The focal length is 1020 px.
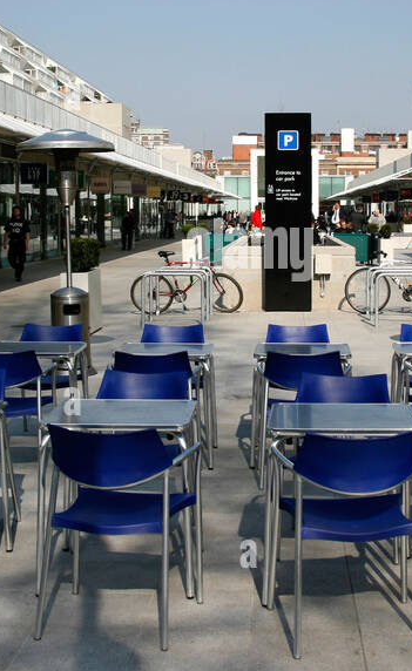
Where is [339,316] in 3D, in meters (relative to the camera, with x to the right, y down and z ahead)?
(2.04, -0.30, 15.42)

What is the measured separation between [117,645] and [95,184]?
66.2 feet

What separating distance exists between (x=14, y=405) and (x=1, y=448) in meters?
1.58

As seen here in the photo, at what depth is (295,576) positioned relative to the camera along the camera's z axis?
4.47m

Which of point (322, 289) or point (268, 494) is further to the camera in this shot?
point (322, 289)

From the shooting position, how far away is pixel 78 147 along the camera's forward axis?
10286 millimetres

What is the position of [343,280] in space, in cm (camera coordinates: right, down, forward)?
(224, -89, 1649)

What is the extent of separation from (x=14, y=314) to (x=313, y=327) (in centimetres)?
806

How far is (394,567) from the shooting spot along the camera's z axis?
16.1 ft

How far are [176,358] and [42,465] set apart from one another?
2139mm

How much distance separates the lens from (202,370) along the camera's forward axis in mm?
6705

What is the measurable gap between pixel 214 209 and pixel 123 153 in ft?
113

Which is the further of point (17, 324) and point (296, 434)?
point (17, 324)

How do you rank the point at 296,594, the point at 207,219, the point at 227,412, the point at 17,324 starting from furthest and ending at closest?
1. the point at 207,219
2. the point at 17,324
3. the point at 227,412
4. the point at 296,594

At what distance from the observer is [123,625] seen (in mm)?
4212

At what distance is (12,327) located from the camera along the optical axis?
44.2 ft

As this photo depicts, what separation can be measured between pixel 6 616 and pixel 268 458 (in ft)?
4.66

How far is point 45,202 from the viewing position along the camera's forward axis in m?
30.3

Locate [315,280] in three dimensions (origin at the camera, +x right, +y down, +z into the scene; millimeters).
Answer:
(1792, -897, 16637)

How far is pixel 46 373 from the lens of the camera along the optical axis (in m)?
7.05

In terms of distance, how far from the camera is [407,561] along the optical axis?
16.1 feet

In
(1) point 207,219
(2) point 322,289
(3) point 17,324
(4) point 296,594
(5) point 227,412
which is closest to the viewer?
(4) point 296,594

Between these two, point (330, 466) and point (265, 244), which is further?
point (265, 244)
